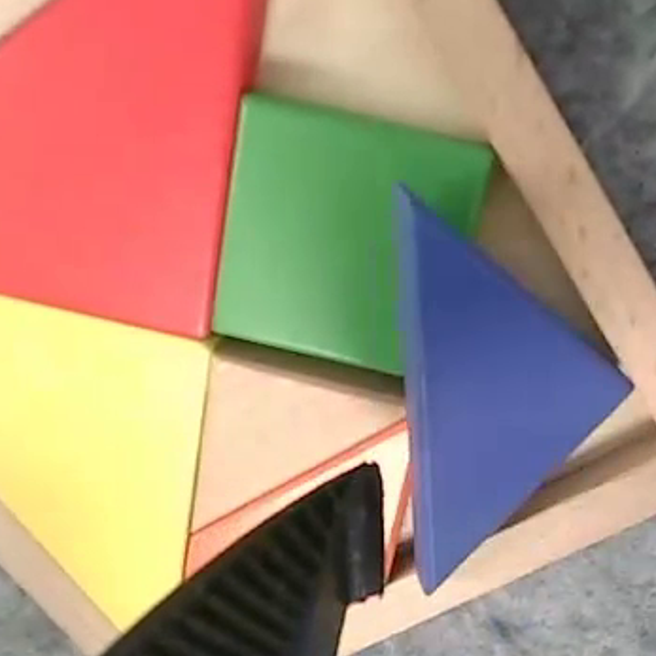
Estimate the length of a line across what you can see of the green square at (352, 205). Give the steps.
Real size ≈ 3.8 cm
Edges: (317, 356), (373, 118)
Apparent size = √((373 − 317)² + (356 − 118)²) = 244 px
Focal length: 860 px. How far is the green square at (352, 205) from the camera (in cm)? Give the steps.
Distance = focal length × real size ÷ apparent size = 860 × 3.8 ÷ 244 = 13.4 cm
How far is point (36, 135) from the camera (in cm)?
12.8
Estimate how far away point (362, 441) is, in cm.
14.3
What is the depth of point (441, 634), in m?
0.17
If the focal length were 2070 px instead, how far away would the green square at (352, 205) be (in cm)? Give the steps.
Distance = focal length × real size ÷ apparent size = 2070 × 3.8 ÷ 244 = 32.2 cm
